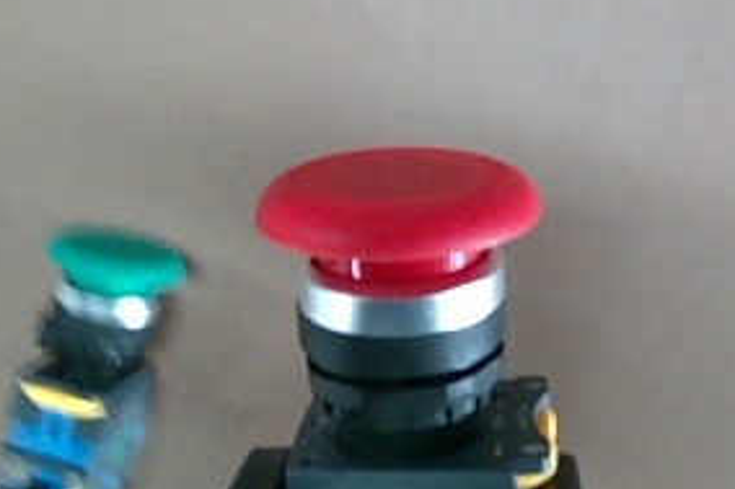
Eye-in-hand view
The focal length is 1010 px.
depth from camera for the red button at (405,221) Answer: 127 mm.
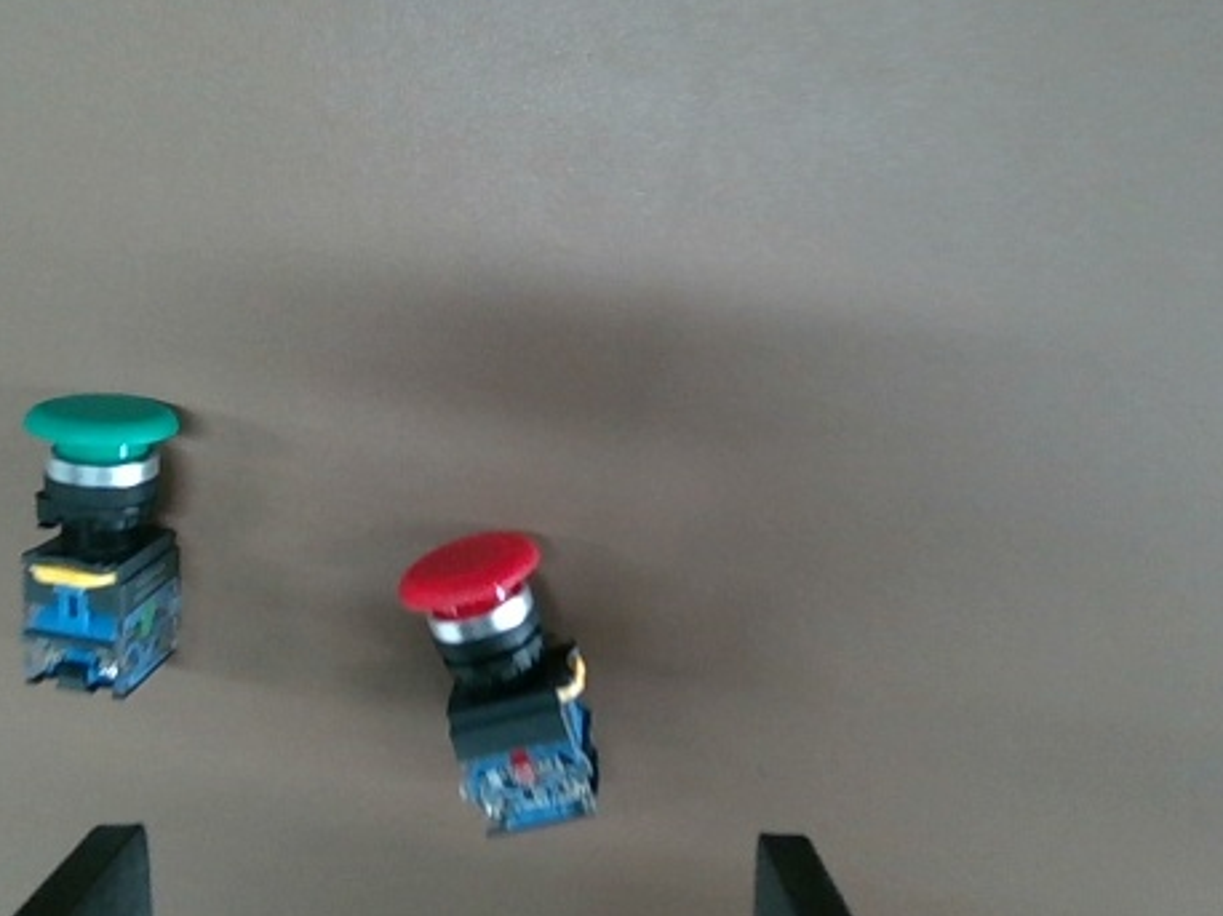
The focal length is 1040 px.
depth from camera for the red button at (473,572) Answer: 268 mm.
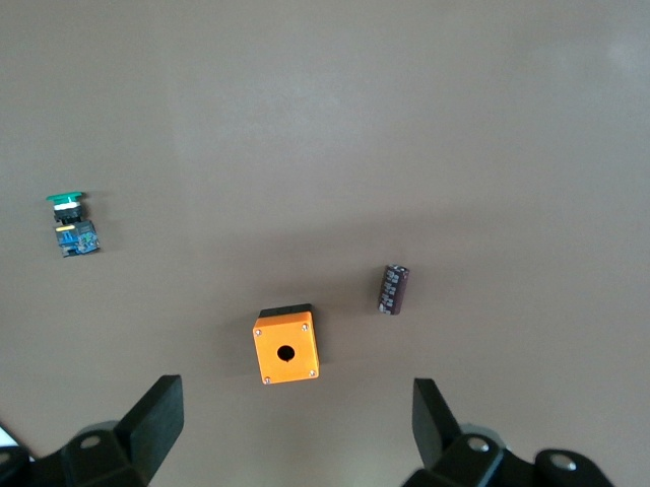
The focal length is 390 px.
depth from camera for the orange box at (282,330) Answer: 484 mm.
